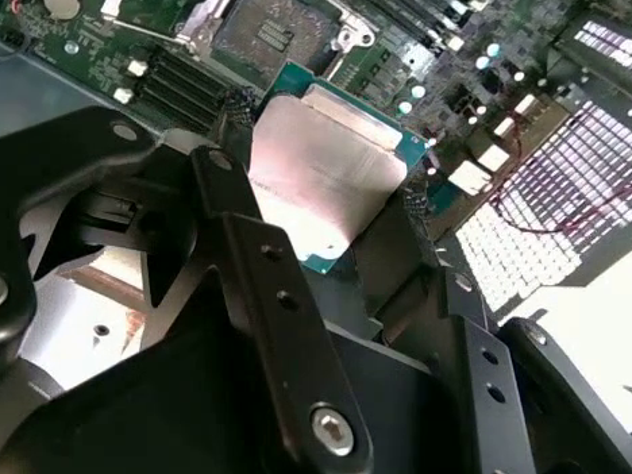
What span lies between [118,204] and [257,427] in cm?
5.4

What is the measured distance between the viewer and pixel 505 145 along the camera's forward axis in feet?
1.11

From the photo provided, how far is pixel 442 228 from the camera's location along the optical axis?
0.37 meters

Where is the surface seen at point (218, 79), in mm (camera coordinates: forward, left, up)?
(323, 61, 98)

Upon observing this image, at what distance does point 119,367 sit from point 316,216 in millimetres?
92

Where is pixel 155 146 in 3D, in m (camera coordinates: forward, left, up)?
(0.108, 0.033, 0.019)

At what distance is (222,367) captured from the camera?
7.3cm

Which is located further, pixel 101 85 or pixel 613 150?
pixel 101 85

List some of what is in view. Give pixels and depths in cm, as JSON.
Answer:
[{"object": "cpu", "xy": [324, 170], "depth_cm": 14.5}]

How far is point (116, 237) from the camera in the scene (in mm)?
101

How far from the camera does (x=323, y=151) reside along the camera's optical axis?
143 mm

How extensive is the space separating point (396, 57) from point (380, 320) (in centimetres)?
22.6

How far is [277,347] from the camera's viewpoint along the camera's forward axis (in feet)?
0.23

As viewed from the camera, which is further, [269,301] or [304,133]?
[304,133]

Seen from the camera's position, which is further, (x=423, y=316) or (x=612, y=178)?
(x=612, y=178)

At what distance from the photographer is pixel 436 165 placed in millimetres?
365

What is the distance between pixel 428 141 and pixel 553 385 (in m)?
0.27

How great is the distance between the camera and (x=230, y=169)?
108 mm
